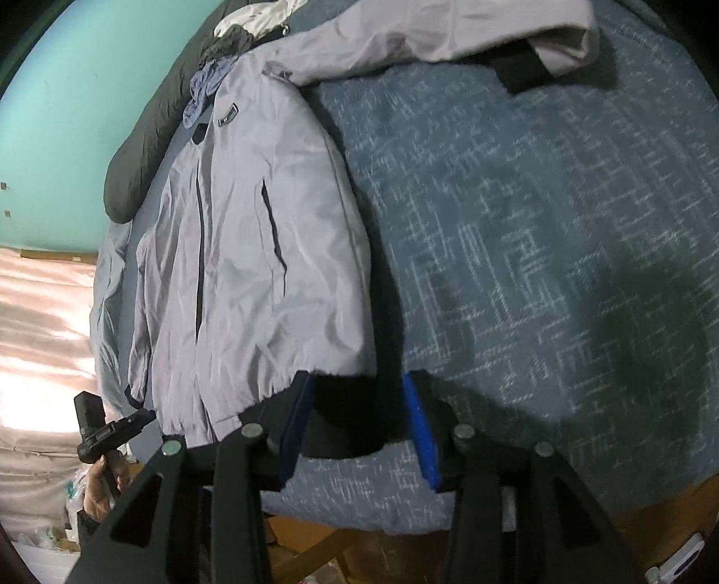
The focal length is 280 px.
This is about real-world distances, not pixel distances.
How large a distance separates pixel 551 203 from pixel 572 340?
0.061 metres

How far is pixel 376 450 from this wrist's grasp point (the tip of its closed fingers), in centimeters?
4.0

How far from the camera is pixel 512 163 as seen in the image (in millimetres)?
108

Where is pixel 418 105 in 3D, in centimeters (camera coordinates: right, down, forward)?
(4.3, -14.4, 15.3)

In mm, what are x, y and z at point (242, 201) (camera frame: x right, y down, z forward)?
(-122, -114, 259)

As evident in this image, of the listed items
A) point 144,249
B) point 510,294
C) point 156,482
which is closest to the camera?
point 156,482

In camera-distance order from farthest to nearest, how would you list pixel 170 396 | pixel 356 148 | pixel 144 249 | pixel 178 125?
pixel 178 125 > pixel 144 249 > pixel 170 396 > pixel 356 148

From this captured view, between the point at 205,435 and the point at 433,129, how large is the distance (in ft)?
1.200

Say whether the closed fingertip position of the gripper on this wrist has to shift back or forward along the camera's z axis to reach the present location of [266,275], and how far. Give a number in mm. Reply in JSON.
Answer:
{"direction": "forward", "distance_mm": 78}

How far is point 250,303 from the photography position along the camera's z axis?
0.209 metres

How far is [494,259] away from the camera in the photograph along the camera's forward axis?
111 millimetres

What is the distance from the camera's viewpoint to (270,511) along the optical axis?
8.16 inches

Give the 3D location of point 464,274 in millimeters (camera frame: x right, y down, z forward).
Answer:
(49, -16, 120)

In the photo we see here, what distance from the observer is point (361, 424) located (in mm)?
128

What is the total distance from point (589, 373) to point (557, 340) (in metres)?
0.020

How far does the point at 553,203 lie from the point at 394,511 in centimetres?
18.0

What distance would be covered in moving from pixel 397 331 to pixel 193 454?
107mm

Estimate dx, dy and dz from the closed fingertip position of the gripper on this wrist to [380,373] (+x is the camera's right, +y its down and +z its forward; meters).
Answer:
(0.011, -0.003, 0.013)

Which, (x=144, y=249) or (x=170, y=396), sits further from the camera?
(x=144, y=249)

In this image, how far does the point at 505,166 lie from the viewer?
0.111m

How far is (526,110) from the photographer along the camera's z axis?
0.102 metres

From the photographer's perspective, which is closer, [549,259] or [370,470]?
[549,259]

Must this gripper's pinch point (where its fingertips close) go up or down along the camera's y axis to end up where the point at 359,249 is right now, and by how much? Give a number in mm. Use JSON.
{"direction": "up", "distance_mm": 68}

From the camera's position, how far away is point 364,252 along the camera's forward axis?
14.7 centimetres

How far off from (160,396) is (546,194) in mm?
540

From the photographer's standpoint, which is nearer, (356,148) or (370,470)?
(370,470)

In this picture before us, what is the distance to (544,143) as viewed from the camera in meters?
0.096
